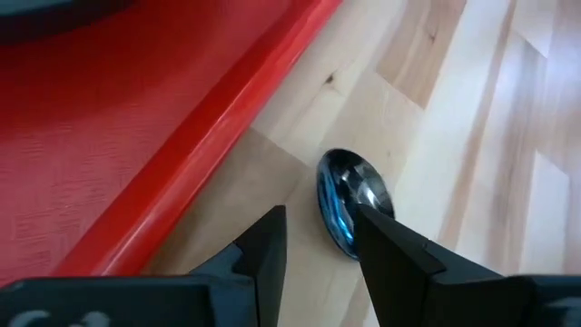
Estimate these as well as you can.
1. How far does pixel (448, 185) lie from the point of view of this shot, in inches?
About 6.2 inches.
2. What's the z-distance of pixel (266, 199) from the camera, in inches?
Roughly 4.7 inches.
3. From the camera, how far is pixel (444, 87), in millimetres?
It's about 179 millimetres away.
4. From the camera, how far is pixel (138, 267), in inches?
I'd say 3.1 inches.
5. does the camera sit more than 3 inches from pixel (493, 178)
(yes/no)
Yes
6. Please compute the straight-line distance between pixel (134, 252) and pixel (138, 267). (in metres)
About 0.004 metres apart.
